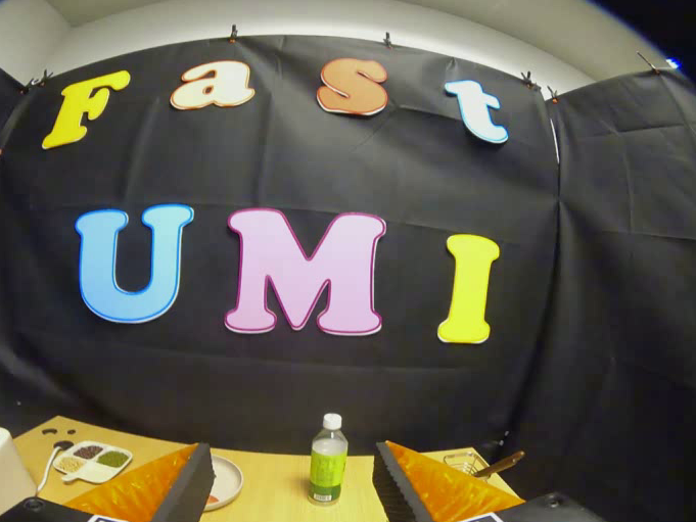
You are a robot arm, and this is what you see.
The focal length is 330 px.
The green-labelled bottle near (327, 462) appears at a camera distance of 44 cm.
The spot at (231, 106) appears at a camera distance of 78 cm.
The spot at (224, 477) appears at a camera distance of 49 cm.
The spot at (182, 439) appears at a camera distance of 65 cm.
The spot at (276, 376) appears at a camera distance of 71 cm.
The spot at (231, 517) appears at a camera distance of 37 cm.
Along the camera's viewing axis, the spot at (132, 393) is 65 cm out.
